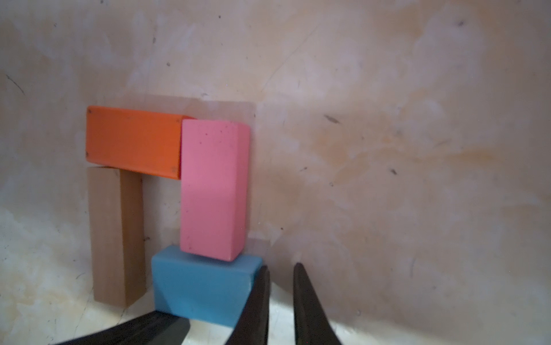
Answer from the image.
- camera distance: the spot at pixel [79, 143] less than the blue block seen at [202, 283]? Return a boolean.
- False
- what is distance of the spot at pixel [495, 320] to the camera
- 7.9cm
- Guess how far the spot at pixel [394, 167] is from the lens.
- 8.4cm
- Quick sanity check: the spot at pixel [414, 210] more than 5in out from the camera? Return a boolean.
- False
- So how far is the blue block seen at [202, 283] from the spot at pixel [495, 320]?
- 12.7cm
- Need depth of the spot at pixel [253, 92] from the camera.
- 9.6cm
